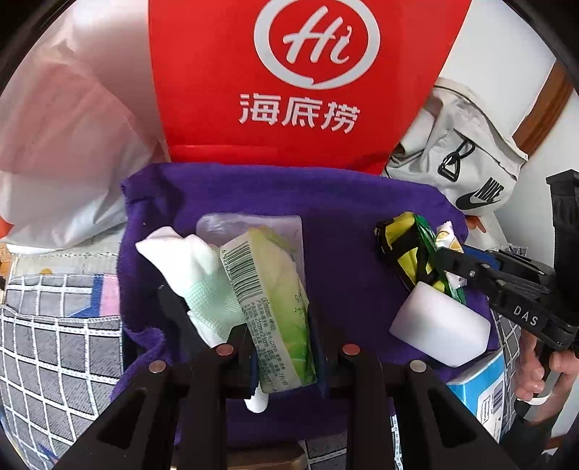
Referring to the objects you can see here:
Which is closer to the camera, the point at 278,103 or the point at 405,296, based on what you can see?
the point at 278,103

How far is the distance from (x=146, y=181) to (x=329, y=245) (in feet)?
0.543

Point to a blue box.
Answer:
[481,387]

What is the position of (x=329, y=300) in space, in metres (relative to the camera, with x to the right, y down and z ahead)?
(0.035, 0.039, 0.173)

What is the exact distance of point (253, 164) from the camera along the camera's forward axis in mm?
190

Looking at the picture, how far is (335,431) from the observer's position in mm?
127

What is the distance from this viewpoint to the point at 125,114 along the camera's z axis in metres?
0.121

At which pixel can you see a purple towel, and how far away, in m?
[337, 203], 0.214 m

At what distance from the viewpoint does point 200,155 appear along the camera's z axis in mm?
174

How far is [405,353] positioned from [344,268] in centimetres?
9.5

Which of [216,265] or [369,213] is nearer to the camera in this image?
[216,265]

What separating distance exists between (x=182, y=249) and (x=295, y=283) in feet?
0.215

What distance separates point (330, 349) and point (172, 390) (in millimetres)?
63

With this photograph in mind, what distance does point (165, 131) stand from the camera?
14.6cm

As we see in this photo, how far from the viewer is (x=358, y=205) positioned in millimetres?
220

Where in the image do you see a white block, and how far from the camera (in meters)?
(438,325), 0.129 meters

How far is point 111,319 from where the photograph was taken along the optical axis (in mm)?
132

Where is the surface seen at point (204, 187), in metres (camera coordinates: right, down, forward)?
(-0.071, -0.056, 0.179)

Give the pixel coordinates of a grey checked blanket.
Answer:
(54, 333)

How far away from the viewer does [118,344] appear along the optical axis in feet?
0.412

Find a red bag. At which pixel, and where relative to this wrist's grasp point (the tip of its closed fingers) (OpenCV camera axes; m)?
(275, 83), offset (-0.007, -0.152, -0.007)

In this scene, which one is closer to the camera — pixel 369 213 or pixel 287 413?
pixel 287 413

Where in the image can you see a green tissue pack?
(268, 289)
